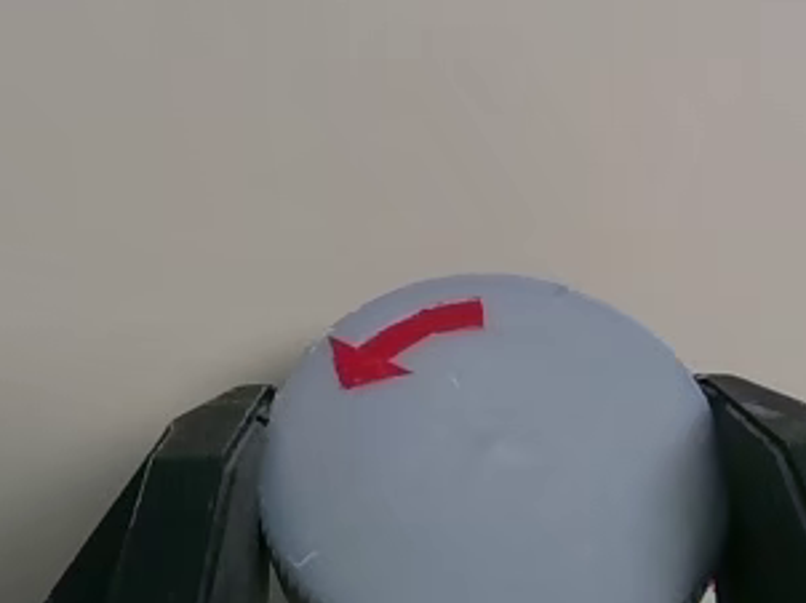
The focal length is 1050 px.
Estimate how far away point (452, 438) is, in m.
0.110
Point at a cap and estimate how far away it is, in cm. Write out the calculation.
Position in the image: (492, 492)
Edge pixels: (260, 497), (721, 497)
Apparent size = 721 - 260 = 461 px
Actual size: about 4.8 cm
Distance = focal length * actual size / apparent size = 1050 * 4.8 / 461 = 10.9 cm
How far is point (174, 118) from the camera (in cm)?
18.7
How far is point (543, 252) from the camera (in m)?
0.168
